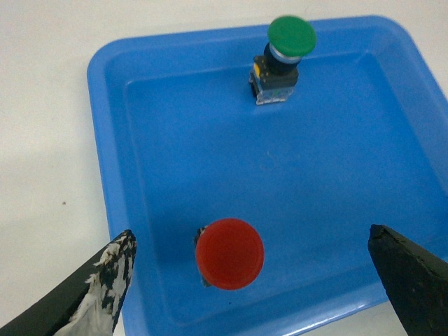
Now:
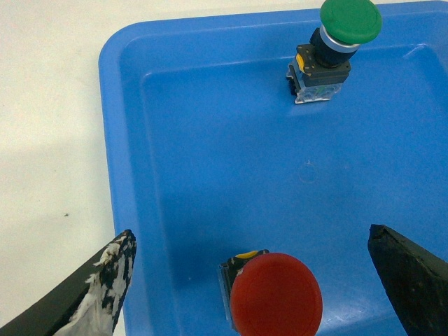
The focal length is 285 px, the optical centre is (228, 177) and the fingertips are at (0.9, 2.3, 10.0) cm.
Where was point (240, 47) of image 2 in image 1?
[209, 57]
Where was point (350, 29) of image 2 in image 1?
[291, 45]
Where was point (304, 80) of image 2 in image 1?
[261, 85]
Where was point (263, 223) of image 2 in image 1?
[231, 206]
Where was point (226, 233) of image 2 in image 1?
[201, 218]
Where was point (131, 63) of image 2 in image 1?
[115, 74]
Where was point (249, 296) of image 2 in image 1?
[209, 250]
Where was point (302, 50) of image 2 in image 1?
[258, 61]
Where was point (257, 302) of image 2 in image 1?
[216, 253]
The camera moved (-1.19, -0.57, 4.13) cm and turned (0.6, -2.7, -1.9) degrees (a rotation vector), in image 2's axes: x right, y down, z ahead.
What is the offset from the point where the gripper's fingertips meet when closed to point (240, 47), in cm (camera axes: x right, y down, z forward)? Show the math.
In image 1: (209, 57)
Lens distortion: small
Without the rotation = (209, 57) rotated by (-0.6, 2.7, 1.9) degrees = (226, 60)
Shift in x = 226 − 240 = -14 px
Pixels from centre = 226 − 228 = -2 px
Depth = (focal length × move right − pixels from centre × move ahead) ÷ shift = (285 × (-1.19) − (-2) × 4.13) ÷ (-14) = (-339.15 − (-8.26)) ÷ (-14) = -330.89 ÷ (-14) = 23.6 cm
Right of the camera ≈ 1.0 cm
Down from the camera ≈ -11.0 cm
From the fingertips = (right, down, depth) − fingertips = (1.0, -11.0, 23.6) − (0.9, 2.3, 10.0) = (0.1, -13.3, 13.6) cm
Between the fingers? no
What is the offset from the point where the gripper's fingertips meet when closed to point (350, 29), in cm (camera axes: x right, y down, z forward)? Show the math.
In image 1: (291, 45)
Lens distortion: small
Without the rotation = (291, 45) rotated by (-0.6, 2.7, 1.9) degrees = (309, 49)
Shift in x = 309 − 350 = -41 px
Pixels from centre = 309 − 228 = 81 px
Depth = (focal length × move right − pixels from centre × move ahead) ÷ shift = (285 × (-1.19) − 81 × 4.13) ÷ (-41) = (-339.15 − 334.53) ÷ (-41) = -673.68 ÷ (-41) = 16.4 cm
Right of the camera ≈ 7.1 cm
Down from the camera ≈ -8.7 cm
From the fingertips = (right, down, depth) − fingertips = (7.1, -8.7, 16.4) − (0.9, 2.3, 10.0) = (6.2, -11.0, 6.4) cm
Between the fingers? no
